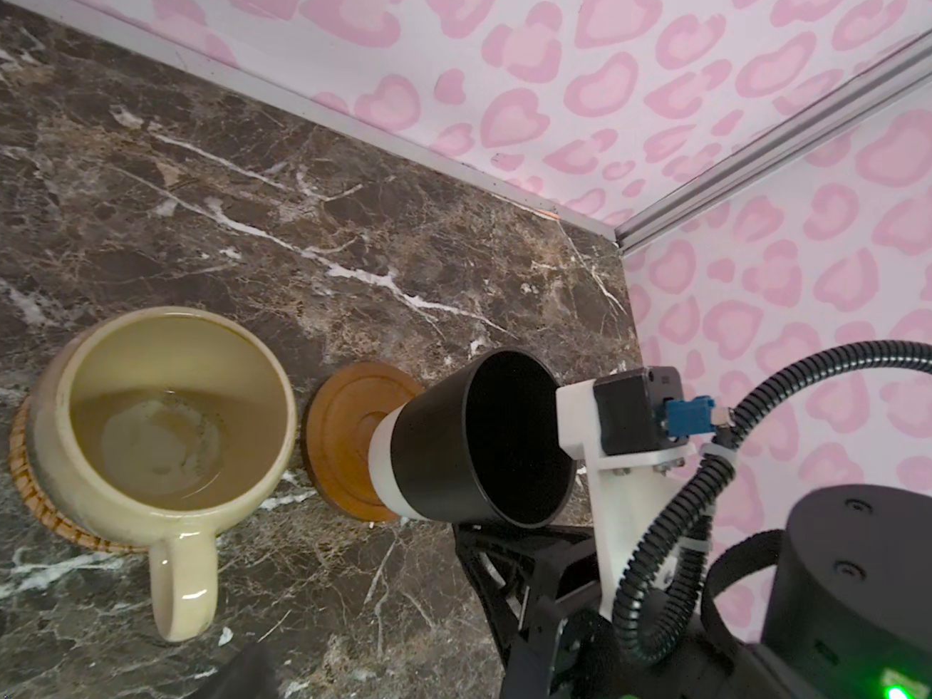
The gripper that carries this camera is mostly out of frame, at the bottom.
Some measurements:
Operator: Along the approach axis only, how far from the fingertips to the brown coaster near column 343, row 428, in mm?
Robot: approximately 230 millimeters
Operator: is the gripper right of the brown coaster near column 343, row 428
Robot: yes
Operator: the cream mug near column 167, row 428 less than 100 millimeters from the end effector fingertips
Robot: no
